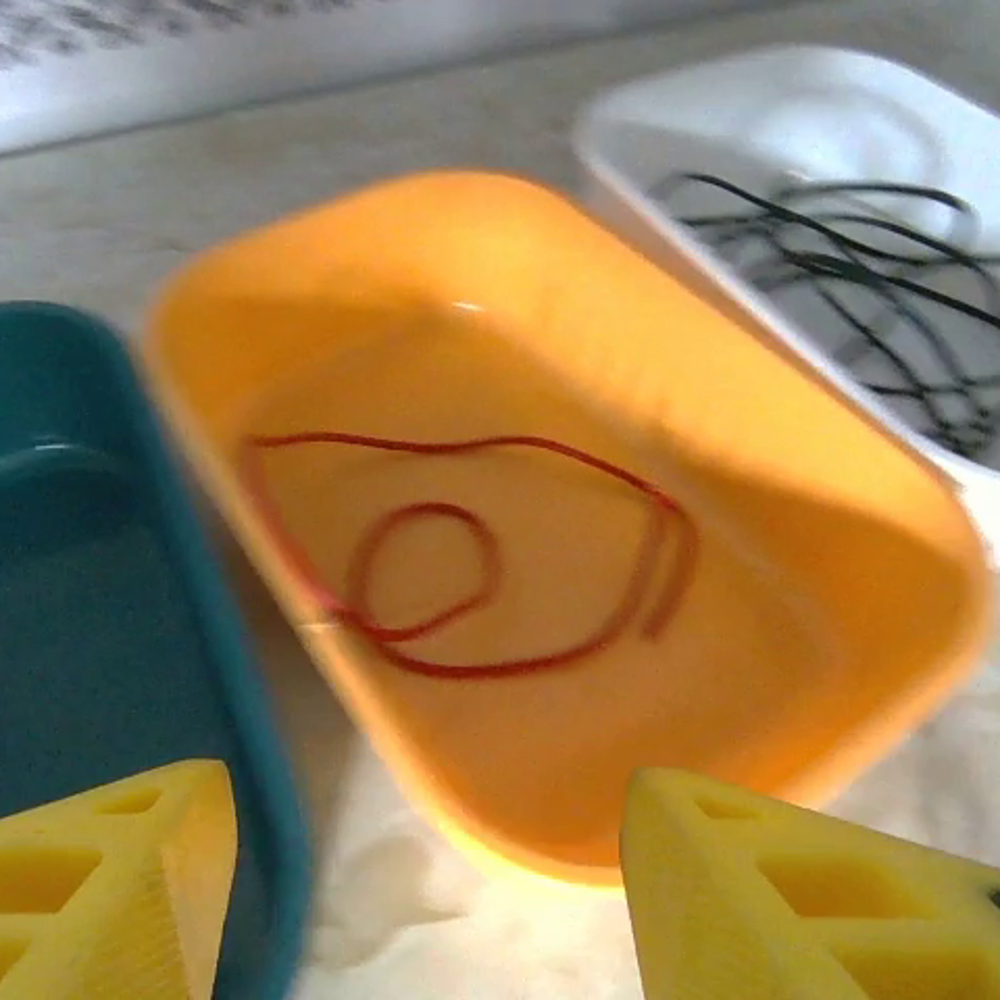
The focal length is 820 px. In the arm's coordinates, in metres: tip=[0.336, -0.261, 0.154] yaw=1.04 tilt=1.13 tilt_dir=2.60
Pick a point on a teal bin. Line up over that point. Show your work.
Teal bin: pixel (7, 634)
Spot straight below the gripper: (415, 990)
Gap right in the image ≈ -0.134 m
Gap up in the image ≈ 0.099 m
Image right, in the arm's axes = (cos(yaw), sin(yaw)) = (cos(1.04), sin(1.04)) = (0.506, 0.862)
Image up, in the arm's axes = (-sin(yaw), cos(yaw)) = (-0.862, 0.506)
Move = gap right × image right + gap up × image up = -0.134 × (0.506, 0.862) + 0.099 × (-0.862, 0.506) = (-0.153, -0.065) m
Goal = tip + move = (0.336, -0.261) + (-0.153, -0.065) = (0.183, -0.326) m
Distance to move = √((-0.153)² + (-0.065)²) = 0.166 m
Lined up to begin with (within 0.02 m)? 0.166 ≥ 0.02, so no
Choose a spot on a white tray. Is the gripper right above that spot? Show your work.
White tray: pixel (761, 115)
Spot straight below the gripper: (415, 990)
Gap right in the image ≈ 0.156 m
Gap up in the image ≈ 0.349 m
Image right, in the arm's axes = (cos(yaw), sin(yaw)) = (cos(1.04), sin(1.04)) = (0.506, 0.862)
Image up, in the arm's axes = (-sin(yaw), cos(yaw)) = (-0.862, 0.506)
Move = gap right × image right + gap up × image up = 0.156 × (0.506, 0.862) + 0.349 × (-0.862, 0.506) = (-0.222, 0.311) m
Goal = tip + move = (0.336, -0.261) + (-0.222, 0.311) = (0.114, 0.050) m
Distance to move = √((-0.222)² + 0.311²) = 0.382 m
Lined up (within 0.02 m)? 0.382 ≥ 0.02, so no
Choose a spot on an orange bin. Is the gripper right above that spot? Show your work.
Orange bin: pixel (438, 307)
Spot straight below the gripper: (415, 990)
Gap right in the image ≈ 0.007 m
Gap up in the image ≈ 0.247 m
Image right, in the arm's axes = (cos(yaw), sin(yaw)) = (cos(1.04), sin(1.04)) = (0.506, 0.862)
Image up, in the arm's axes = (-sin(yaw), cos(yaw)) = (-0.862, 0.506)
Move = gap right × image right + gap up × image up = 0.007 × (0.506, 0.862) + 0.247 × (-0.862, 0.506) = (-0.209, 0.131) m
Goal = tip + move = (0.336, -0.261) + (-0.209, 0.131) = (0.127, -0.130) m
Distance to move = √((-0.209)² + 0.131²) = 0.247 m
Lined up (within 0.02 m)? 0.247 ≥ 0.02, so no
